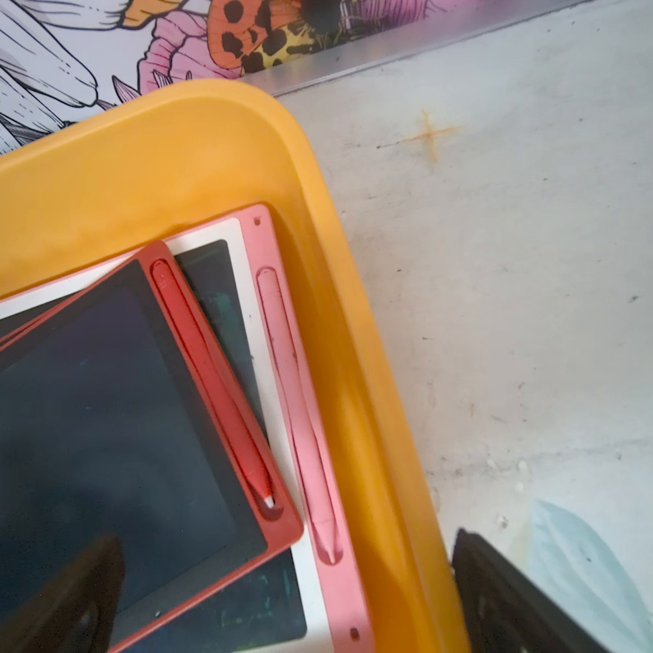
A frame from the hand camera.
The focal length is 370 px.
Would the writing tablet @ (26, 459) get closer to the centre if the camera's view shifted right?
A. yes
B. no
B. no
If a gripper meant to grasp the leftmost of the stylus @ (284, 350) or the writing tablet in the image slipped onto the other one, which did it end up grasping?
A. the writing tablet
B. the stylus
B. the stylus
